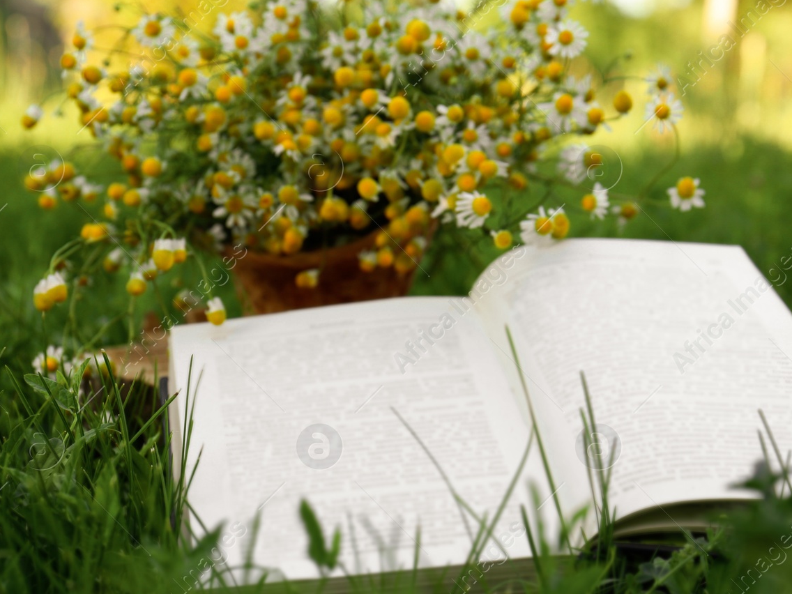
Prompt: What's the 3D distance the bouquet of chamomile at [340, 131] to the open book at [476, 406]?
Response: About 17.4 cm, straight-line.

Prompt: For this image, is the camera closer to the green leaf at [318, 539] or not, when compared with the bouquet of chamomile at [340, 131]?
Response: Yes.

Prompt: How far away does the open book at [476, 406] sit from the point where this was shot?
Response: It's 49.0 cm away.

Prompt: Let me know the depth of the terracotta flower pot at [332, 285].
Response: Around 61.8 cm.

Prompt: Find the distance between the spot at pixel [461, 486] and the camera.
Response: The camera is 44.6 cm from the spot at pixel [461, 486].

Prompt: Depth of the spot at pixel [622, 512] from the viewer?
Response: Around 43.2 cm.

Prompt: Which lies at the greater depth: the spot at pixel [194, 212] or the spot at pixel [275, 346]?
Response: I'd go with the spot at pixel [194, 212].

